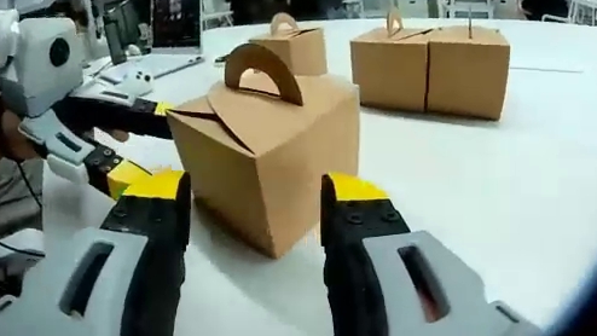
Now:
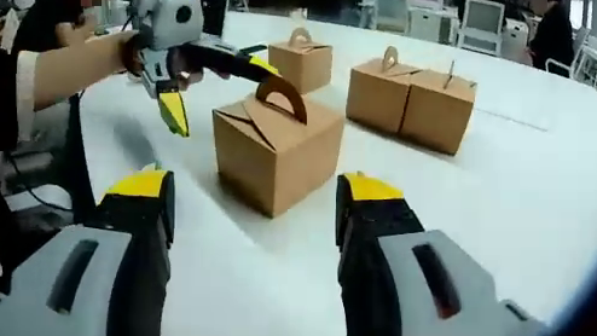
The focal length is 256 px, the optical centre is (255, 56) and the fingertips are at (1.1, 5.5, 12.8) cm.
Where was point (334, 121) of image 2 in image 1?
[344, 95]
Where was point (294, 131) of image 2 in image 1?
[284, 118]
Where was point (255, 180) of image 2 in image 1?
[239, 205]
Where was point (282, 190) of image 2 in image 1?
[279, 212]
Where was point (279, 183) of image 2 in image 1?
[271, 201]
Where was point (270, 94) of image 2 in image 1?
[243, 76]
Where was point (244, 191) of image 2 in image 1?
[233, 224]
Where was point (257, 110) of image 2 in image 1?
[226, 100]
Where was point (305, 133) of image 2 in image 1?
[302, 118]
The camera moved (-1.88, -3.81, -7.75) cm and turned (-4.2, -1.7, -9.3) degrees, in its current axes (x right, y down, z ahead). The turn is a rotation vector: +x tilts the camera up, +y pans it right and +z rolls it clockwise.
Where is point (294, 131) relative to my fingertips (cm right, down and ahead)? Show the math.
In image 1: (284, 118)
Lens distortion: small
Without the rotation = (284, 118) rotated by (4.2, 1.7, 9.3) degrees = (282, 103)
Parallax in y = 103 - 131 = -28 px
Pixels from centre = 103 - 56 = 47 px
Depth = (focal length * move down - pixels from centre * move ahead) / parallax = (256 * (-3.81) - 47 * (-7.75)) / (-28) = (-975.36 - (-364.25)) / (-28) = -611.11 / (-28) = 21.8 cm
Right of the camera ≈ 3.5 cm
Down from the camera ≈ 6.6 cm
Offset = (right, down, depth) - fingertips = (3.5, 6.6, 21.8) - (1.1, 5.5, 12.8) = (2.4, 1.1, 9.0) cm
Is that point where the fingertips would close? no
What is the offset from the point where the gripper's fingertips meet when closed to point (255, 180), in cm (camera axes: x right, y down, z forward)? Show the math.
In image 1: (239, 205)
Lens distortion: too large to triangulate
Depth by eye ≈ 21.1 cm
Right of the camera ≈ 0.0 cm
Down from the camera ≈ 11.2 cm
Offset = (right, down, depth) - fingertips = (0.0, 11.2, 21.1) - (1.1, 5.5, 12.8) = (-1.1, 5.7, 8.3) cm
Is that point where the fingertips would close? no
